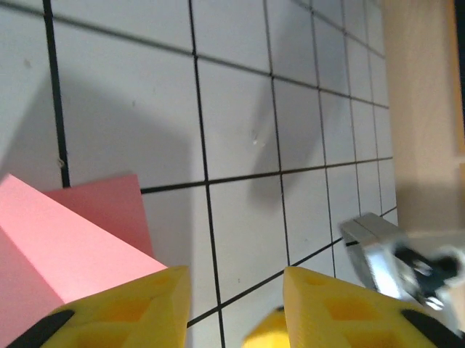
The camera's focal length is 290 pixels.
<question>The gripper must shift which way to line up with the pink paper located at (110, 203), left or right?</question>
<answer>My answer: left.</answer>
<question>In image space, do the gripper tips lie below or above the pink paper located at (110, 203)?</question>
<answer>The gripper tips appear below the pink paper located at (110, 203) in the picture.</answer>
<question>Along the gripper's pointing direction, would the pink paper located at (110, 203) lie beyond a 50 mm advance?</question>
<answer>yes</answer>
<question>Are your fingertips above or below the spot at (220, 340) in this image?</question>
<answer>In the image, the fingertips are above the spot at (220, 340).</answer>
